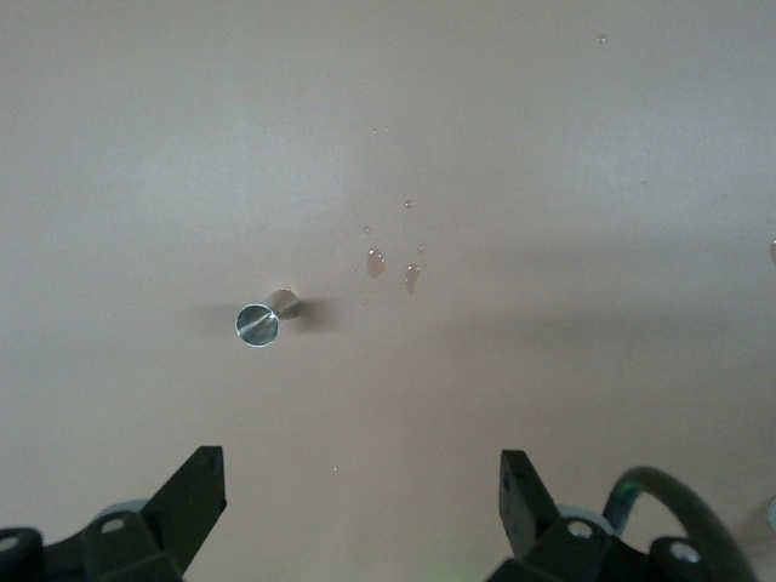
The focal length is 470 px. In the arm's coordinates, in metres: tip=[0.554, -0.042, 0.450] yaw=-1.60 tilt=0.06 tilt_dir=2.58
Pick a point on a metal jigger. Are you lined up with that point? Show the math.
Metal jigger: at (257, 324)
Spot straight below the gripper: (395, 294)
Offset right in the image ≈ -0.152 m
Offset up in the image ≈ -0.017 m
Image right, in the arm's axes = (cos(yaw), sin(yaw)) = (cos(-1.60), sin(-1.60)) = (-0.029, -1.000)
Image up, in the arm's axes = (-sin(yaw), cos(yaw)) = (1.000, -0.029)
Move = offset right · image right + offset up · image up = -0.152 · (-0.029, -1.000) + (-0.017) · (1.000, -0.029) = (-0.013, 0.152) m
New position = tip + move = (0.554, -0.042) + (-0.013, 0.152) = (0.541, 0.110) m
Distance to move = √((-0.013)² + 0.152²) = 0.153 m
Lined up (within 0.02 m)? 0.153 ≥ 0.02, so no
